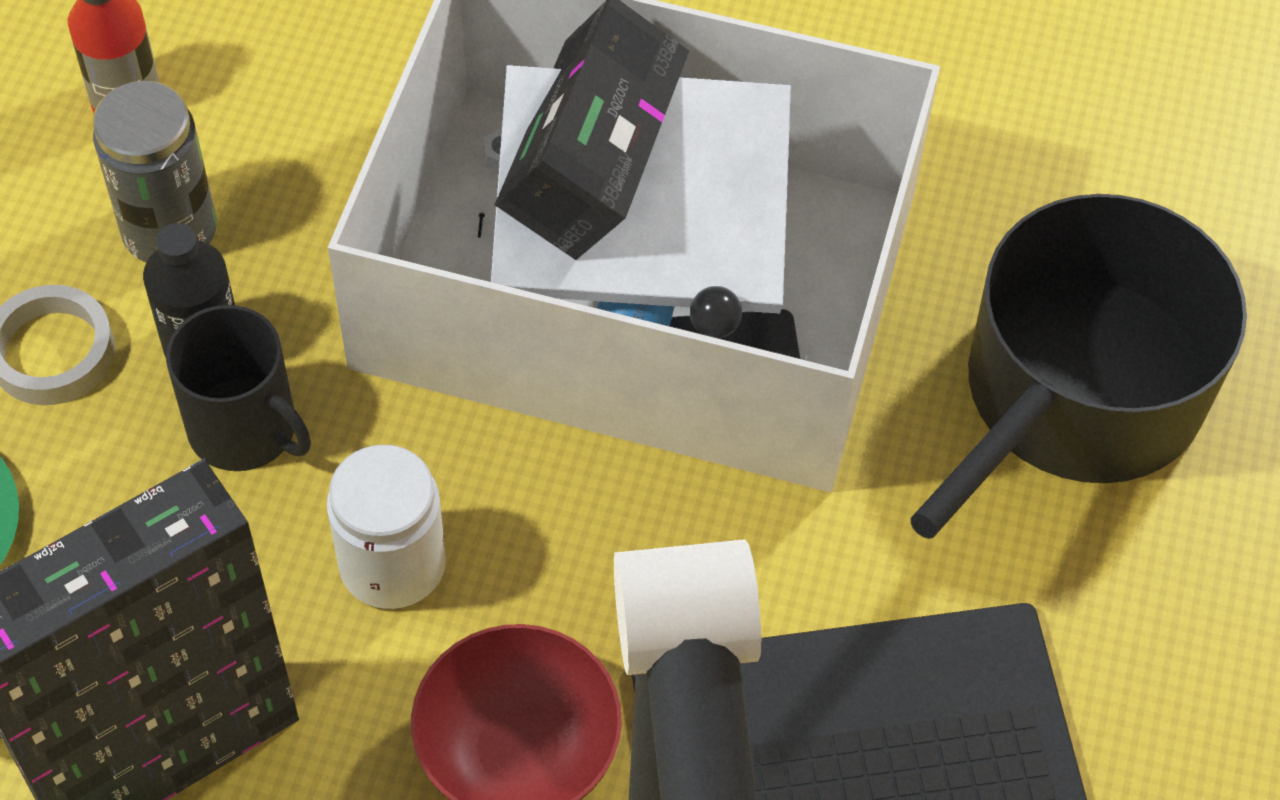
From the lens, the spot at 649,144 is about 179 centimeters away.
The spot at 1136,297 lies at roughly 193 centimeters from the camera.
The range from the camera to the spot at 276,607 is 177 centimeters.
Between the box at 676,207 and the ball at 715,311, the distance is 10 centimeters.
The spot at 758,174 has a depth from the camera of 182 centimeters.
